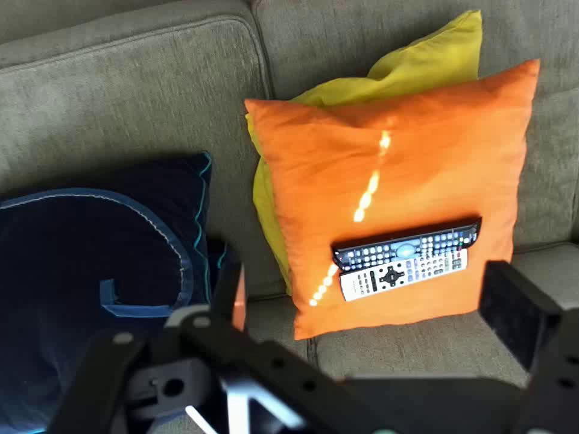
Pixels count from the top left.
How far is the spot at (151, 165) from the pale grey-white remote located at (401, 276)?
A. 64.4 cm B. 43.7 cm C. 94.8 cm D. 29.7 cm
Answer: B
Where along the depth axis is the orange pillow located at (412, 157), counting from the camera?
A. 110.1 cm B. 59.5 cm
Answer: B
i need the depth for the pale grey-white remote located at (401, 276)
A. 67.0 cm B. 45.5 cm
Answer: A
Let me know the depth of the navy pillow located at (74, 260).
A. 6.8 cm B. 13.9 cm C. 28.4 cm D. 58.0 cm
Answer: D
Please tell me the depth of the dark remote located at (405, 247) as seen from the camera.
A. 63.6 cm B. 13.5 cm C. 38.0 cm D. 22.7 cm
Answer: A
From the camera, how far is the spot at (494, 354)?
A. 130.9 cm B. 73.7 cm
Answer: B
